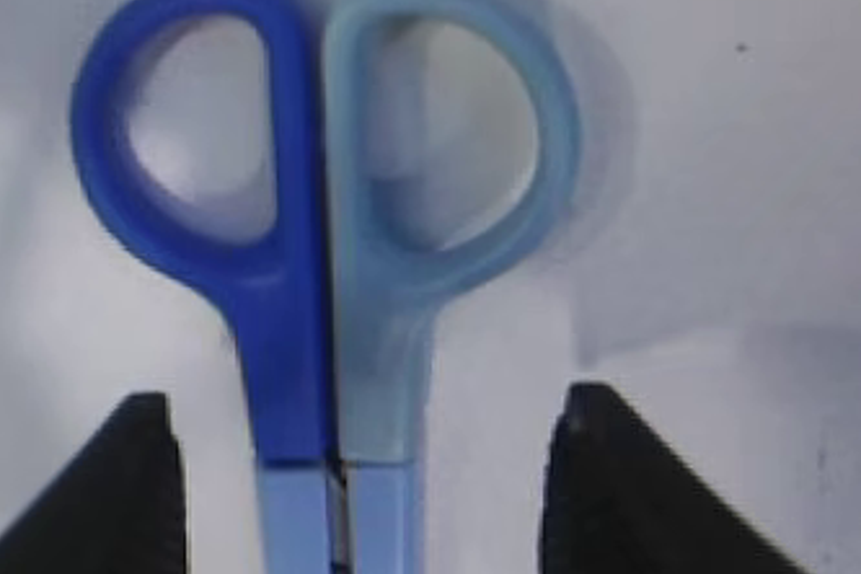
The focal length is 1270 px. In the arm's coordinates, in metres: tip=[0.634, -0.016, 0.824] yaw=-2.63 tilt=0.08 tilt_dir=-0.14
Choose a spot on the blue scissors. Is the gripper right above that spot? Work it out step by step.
Blue scissors: pixel (324, 233)
Going straight down, the gripper lands at: (362, 335)
Gap right in the image ≈ -0.004 m
Gap up in the image ≈ 0.011 m
Image right, in the arm's axes = (cos(yaw), sin(yaw)) = (cos(-2.63), sin(-2.63)) = (-0.872, -0.490)
Image up, in the arm's axes = (-sin(yaw), cos(yaw)) = (0.490, -0.872)
Move = gap right · image right + gap up · image up = -0.004 · (-0.872, -0.490) + 0.011 · (0.490, -0.872) = (0.009, -0.008) m
New position = tip + move = (0.634, -0.016) + (0.009, -0.008) = (0.643, -0.024) m
Length of the move = √(0.009² + (-0.008)²) = 0.012 m
Lined up (within 0.02 m)? 0.012 < 0.02, so yes
